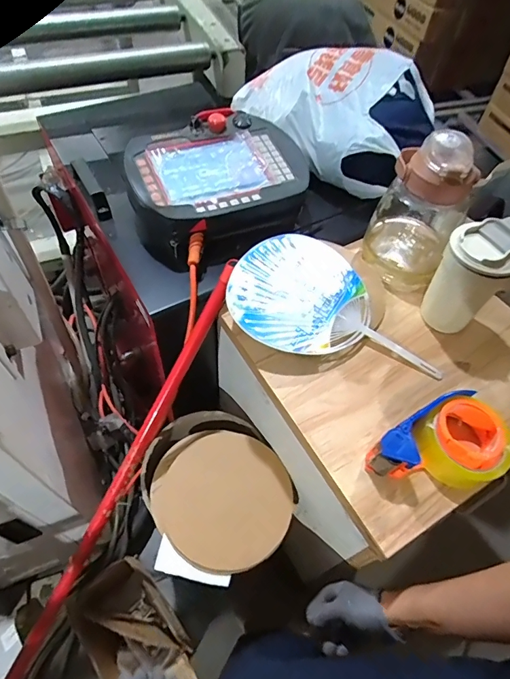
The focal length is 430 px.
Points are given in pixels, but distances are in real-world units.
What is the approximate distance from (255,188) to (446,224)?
0.318m

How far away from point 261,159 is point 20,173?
54.26 inches

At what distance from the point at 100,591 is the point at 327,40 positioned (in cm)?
115.8

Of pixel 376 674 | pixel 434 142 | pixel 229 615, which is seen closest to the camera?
pixel 376 674

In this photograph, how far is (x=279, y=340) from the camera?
55.7 cm

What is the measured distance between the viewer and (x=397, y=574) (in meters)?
0.934

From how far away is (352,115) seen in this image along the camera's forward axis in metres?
0.706

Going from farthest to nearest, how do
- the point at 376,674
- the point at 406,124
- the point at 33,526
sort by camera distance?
the point at 406,124 > the point at 33,526 > the point at 376,674

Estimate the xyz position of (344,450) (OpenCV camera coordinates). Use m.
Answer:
(0.108, 0.134, 0.516)

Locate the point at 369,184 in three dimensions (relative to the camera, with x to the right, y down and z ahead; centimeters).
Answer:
(18.7, -25.4, 69.8)

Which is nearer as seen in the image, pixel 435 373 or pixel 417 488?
pixel 417 488

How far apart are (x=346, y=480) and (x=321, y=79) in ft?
2.215

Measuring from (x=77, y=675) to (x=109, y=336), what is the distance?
2.136ft

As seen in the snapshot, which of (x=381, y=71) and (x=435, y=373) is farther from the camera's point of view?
(x=381, y=71)

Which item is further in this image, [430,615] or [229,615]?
[229,615]

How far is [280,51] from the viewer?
874 millimetres

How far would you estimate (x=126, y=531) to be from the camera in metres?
0.894

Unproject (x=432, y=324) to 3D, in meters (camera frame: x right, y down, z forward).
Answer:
(0.258, -0.022, 0.623)

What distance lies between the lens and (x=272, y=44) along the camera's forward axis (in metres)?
0.879

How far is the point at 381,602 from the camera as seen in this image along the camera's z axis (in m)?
0.515

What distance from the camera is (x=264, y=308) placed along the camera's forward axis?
1.910ft

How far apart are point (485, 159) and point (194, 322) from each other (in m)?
1.712

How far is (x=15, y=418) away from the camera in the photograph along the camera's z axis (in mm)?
503
